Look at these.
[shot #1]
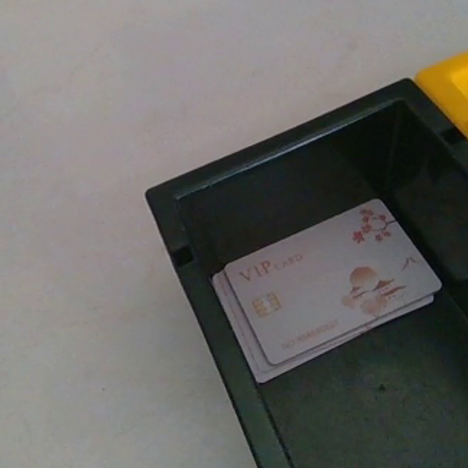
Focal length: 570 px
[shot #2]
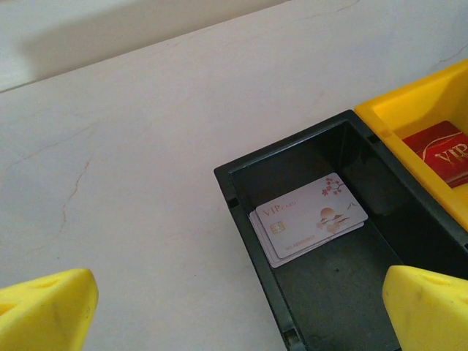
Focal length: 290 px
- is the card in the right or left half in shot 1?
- right
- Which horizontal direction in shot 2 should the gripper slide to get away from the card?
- left
